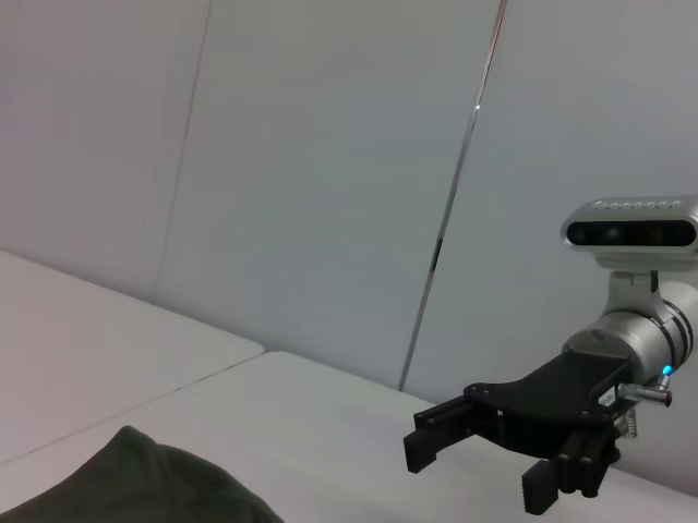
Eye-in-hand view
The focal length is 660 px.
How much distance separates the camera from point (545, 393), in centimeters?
37.5 cm from the camera.
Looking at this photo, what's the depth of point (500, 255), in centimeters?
It's 75.3 cm away.
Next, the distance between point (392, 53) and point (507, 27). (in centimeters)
My estimate is 13.3 cm.
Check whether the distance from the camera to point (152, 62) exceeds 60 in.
No.
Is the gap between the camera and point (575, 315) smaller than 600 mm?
No.
